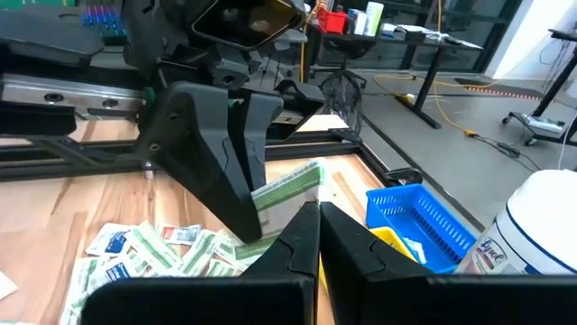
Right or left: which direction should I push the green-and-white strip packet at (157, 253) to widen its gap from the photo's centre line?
left
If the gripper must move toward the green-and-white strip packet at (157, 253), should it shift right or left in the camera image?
left
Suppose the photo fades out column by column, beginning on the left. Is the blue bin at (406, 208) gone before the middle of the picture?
no
